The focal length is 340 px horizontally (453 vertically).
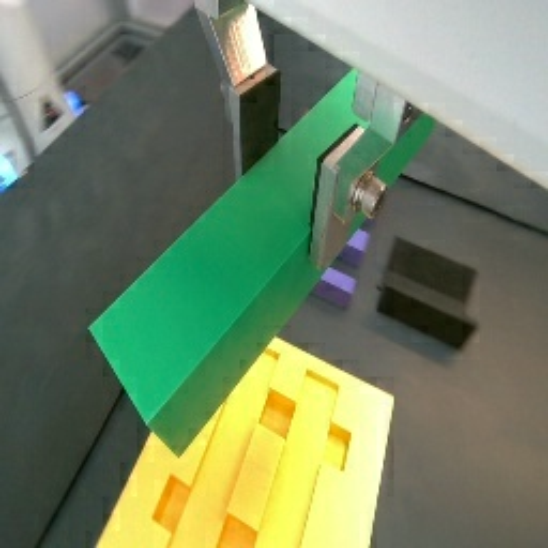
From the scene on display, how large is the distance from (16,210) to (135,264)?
0.137 meters

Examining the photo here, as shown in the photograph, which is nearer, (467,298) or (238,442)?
(238,442)

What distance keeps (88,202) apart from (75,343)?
0.129m

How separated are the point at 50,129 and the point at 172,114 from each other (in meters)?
0.182

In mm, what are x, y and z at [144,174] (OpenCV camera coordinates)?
(-172, -107, 467)

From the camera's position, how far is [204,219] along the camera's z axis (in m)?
0.150

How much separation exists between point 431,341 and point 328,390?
179 millimetres

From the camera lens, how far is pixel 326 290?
47.9 cm

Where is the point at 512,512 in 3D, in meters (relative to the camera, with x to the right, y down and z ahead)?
(0.269, 0.195, 0.365)

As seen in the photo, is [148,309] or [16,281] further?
[16,281]

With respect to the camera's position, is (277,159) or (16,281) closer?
(277,159)

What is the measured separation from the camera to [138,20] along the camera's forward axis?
912 millimetres

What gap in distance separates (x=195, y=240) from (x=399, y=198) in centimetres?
52.4

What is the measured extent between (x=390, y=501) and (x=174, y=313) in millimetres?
344

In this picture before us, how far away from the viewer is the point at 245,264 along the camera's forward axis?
14.1cm

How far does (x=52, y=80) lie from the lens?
484mm

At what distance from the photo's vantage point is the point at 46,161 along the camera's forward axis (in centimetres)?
38.0

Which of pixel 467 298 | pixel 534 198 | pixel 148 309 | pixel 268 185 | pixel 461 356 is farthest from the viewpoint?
pixel 534 198

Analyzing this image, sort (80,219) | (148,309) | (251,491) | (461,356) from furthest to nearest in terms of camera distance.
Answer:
(461,356), (80,219), (251,491), (148,309)

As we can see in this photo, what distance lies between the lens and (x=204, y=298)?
0.134 meters

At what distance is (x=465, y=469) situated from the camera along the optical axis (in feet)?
1.263

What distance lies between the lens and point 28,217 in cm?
36.3

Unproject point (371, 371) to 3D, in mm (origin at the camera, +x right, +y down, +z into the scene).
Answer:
(137, 94, 440)
